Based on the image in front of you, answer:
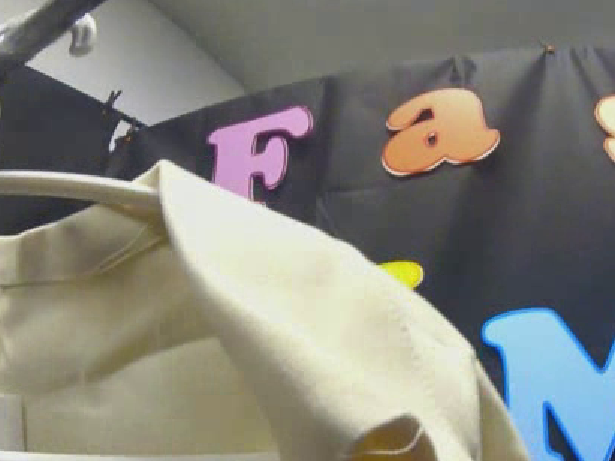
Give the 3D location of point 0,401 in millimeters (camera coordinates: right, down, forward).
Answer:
(-109, 56, 132)

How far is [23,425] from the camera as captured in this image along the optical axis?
0.434ft

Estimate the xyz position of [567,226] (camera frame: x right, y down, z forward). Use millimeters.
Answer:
(413, -25, 694)

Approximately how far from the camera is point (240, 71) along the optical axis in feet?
9.272

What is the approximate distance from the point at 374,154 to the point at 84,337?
2.783ft

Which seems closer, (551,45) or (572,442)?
(572,442)

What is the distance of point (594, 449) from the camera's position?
50.3cm

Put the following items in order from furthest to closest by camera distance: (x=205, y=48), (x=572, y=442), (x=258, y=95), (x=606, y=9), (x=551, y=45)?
1. (x=205, y=48)
2. (x=606, y=9)
3. (x=258, y=95)
4. (x=551, y=45)
5. (x=572, y=442)

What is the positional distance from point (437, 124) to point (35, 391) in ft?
2.958

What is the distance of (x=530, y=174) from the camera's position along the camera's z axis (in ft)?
2.537

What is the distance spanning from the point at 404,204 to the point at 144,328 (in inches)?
29.49

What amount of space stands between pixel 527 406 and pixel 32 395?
2.104ft

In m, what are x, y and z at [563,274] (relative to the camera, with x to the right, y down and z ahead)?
(0.388, 0.062, 0.656)

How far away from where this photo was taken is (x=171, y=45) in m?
2.458

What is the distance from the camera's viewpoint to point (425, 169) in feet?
2.858

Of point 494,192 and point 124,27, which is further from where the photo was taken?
point 124,27

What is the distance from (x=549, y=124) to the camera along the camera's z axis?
81.4 centimetres

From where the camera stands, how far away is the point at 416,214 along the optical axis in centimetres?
82.5

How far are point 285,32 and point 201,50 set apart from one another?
1.708ft

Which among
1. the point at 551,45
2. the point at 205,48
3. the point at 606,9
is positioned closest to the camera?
the point at 551,45

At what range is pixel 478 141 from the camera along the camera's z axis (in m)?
0.856

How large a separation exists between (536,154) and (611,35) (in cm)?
210.7

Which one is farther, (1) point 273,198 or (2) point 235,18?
(2) point 235,18
